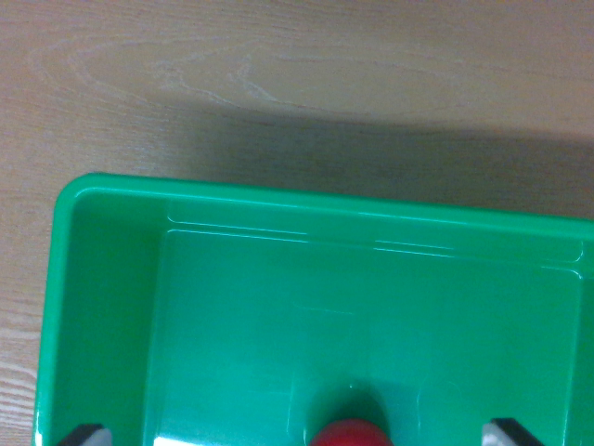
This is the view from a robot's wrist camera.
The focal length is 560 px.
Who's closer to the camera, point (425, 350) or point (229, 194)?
point (229, 194)
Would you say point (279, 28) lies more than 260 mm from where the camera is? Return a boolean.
true
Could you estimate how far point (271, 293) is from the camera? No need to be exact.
465 mm
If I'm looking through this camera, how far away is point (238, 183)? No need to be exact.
469 mm
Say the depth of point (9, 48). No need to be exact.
475 mm
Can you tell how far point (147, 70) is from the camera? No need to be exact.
471 mm
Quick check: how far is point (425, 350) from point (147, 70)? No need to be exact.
323 mm
